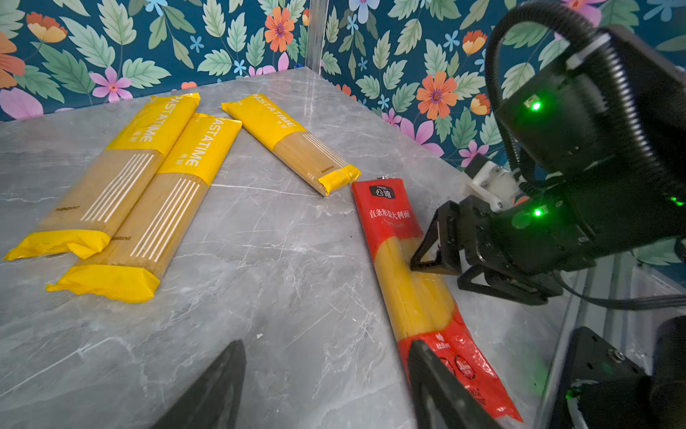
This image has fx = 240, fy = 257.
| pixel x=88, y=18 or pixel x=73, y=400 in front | pixel x=73, y=400 |
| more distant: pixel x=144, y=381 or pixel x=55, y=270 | pixel x=55, y=270 |
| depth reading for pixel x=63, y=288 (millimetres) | 220 |
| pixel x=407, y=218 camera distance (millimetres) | 331 |
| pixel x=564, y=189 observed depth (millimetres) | 170 |
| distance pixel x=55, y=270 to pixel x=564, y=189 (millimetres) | 457 |
